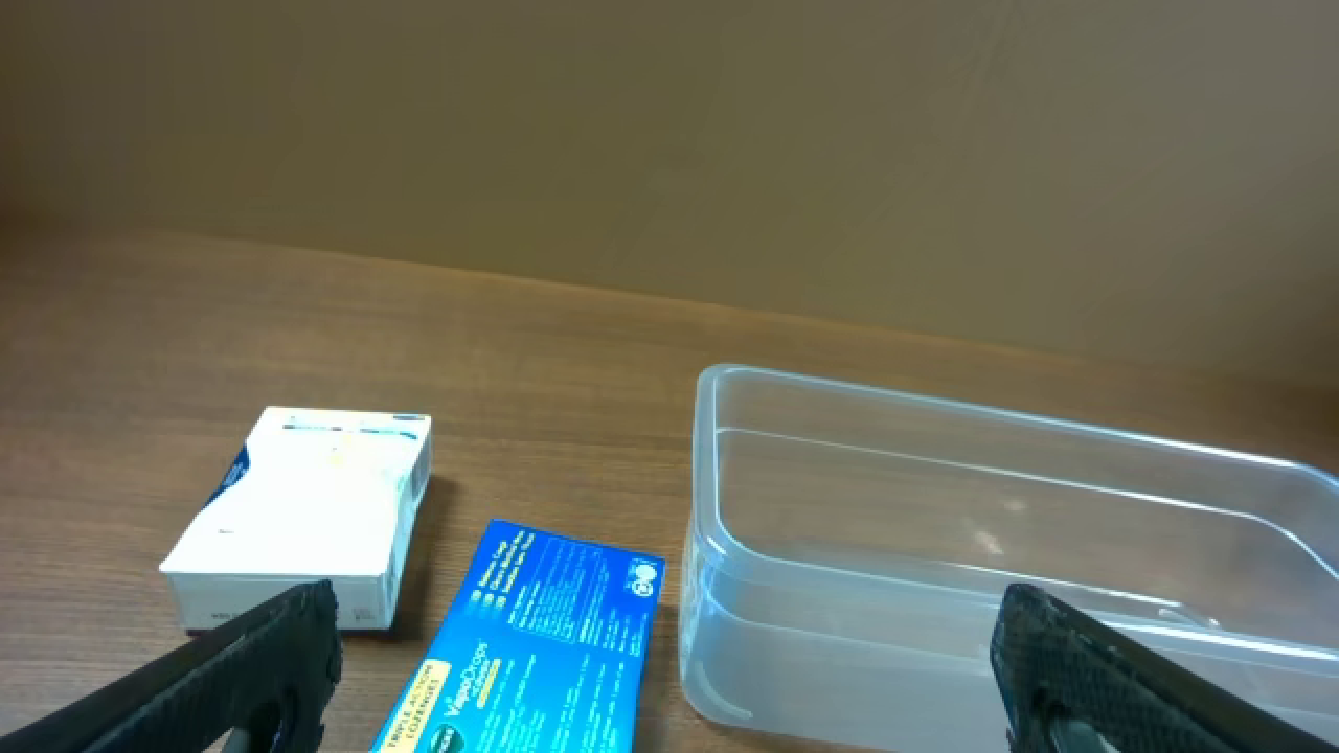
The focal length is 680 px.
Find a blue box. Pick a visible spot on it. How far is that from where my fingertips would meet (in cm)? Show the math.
Where the fingertips would meet: at (665, 618), depth: about 9.5 cm
Blue box: at (528, 678), depth: about 23.7 cm
Ahead = object depth - fingertip depth = 23.7 - 9.5 = 14.2 cm
Right of the fingertips: about -4.9 cm
Down from the fingertips: about 7.2 cm
Distance = sqrt(ahead^2 + right^2 + down^2) = sqrt(14.2^2 + (-4.9)^2 + 7.2^2) = 16.7 cm
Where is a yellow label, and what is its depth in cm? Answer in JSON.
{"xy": [425, 689], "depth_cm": 22.7}
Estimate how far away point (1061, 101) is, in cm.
53.6
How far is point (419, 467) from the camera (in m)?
0.322
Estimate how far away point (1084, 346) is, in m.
0.666
